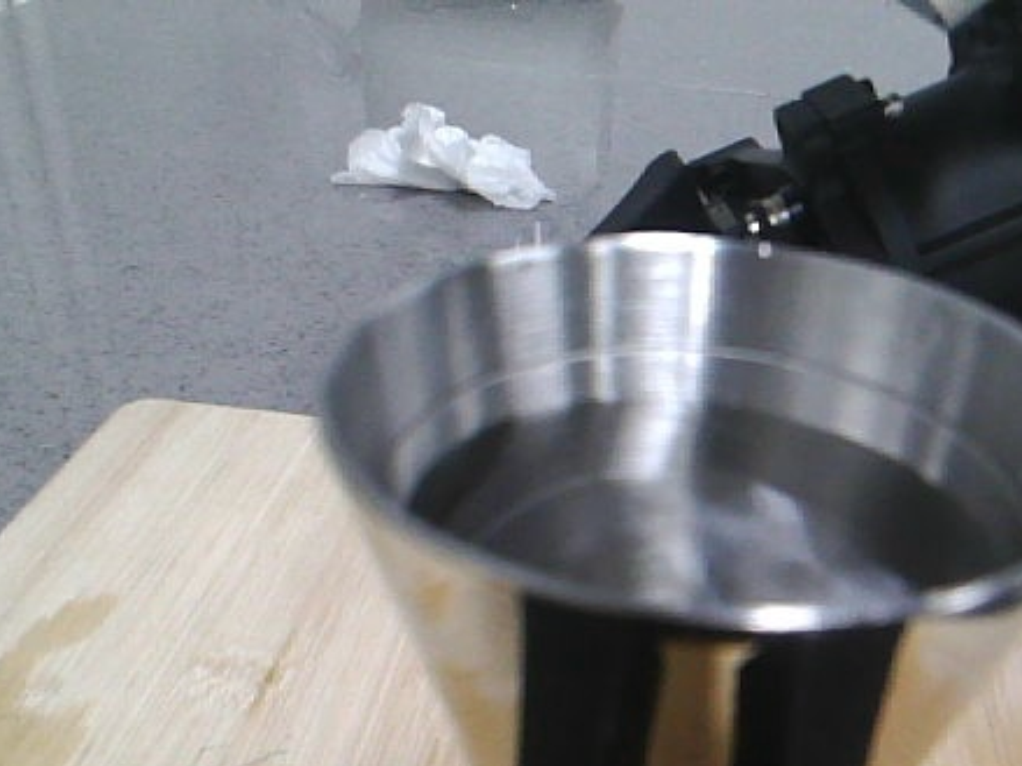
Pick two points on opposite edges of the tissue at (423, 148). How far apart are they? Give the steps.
True size ≈ 7.9 cm
Endpoints: (353, 139), (531, 164)
Size in pixels = sqrt((531 - 353)^2 + (164 - 139)^2) = 180 px
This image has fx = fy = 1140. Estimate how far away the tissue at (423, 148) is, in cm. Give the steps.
Depth = focal length * true size / size in pixels = 1140 * 7.9 / 180 = 50.0 cm
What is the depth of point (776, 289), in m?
0.087
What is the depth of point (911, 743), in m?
0.066
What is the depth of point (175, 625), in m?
0.236
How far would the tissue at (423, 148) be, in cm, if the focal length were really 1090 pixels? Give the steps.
Depth = focal length * true size / size in pixels = 1090 * 7.9 / 180 = 47.8 cm
